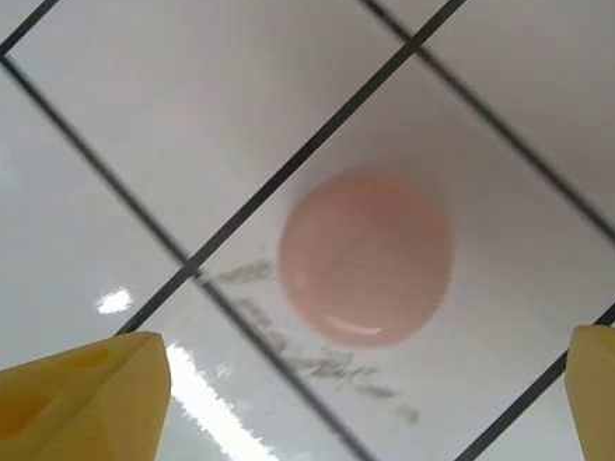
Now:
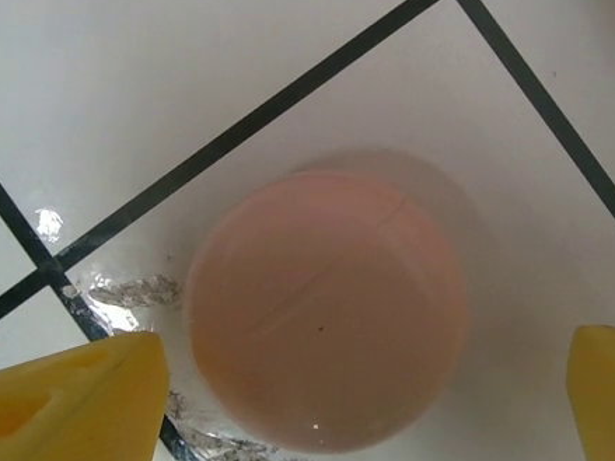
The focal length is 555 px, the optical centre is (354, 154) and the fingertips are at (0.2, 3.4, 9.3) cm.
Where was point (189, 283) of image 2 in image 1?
[277, 261]
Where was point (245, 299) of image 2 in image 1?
[315, 258]
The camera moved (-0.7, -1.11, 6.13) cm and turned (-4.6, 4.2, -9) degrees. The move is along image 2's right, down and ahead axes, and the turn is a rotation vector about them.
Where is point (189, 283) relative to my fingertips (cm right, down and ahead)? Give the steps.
Match in image 1: (277, 261)
Lens distortion: small
Corrected for the turn = (277, 261) rotated by (4.6, -4.2, 9) degrees = (224, 200)
Disparity in y = 200 - 283 = -83 px
Pixels from centre = 200 - 154 = 46 px
Depth = (focal length × move down - pixels from centre × move ahead) / disparity = (555 × (-1.11) - 46 × 6.13) / (-83) = (-616.05 - 281.98) / (-83) = -898.03 / (-83) = 10.8 cm
Right of the camera = (x - centre x) × depth / focal length = (189 - 354) × 10.8 / 555 = -3.2 cm
Down from the camera = (y - centre y) × depth / focal length = (283 - 154) × 10.8 / 555 = 2.5 cm
Offset = (right, down, depth) - fingertips = (-3.2, 2.5, 10.8) - (0.2, 3.4, 9.3) = (-3.4, -0.9, 1.5) cm
Between the fingers? no
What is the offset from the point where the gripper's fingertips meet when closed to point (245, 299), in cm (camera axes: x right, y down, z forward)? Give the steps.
Match in image 1: (315, 258)
Lens distortion: small
Corrected for the turn = (315, 258) rotated by (4.6, -4.2, 9) degrees = (262, 203)
Disparity in y = 203 - 299 = -96 px
Pixels from centre = 203 - 154 = 49 px
Depth = (focal length × move down - pixels from centre × move ahead) / disparity = (555 × (-1.11) - 49 × 6.13) / (-96) = (-616.05 - 300.37) / (-96) = -916.42 / (-96) = 9.5 cm
Right of the camera = (x - centre x) × depth / focal length = (245 - 354) × 9.5 / 555 = -1.9 cm
Down from the camera = (y - centre y) × depth / focal length = (299 - 154) × 9.5 / 555 = 2.5 cm
Offset = (right, down, depth) - fingertips = (-1.9, 2.5, 9.5) - (0.2, 3.4, 9.3) = (-2.1, -0.9, 0.2) cm
Between the fingers? maybe
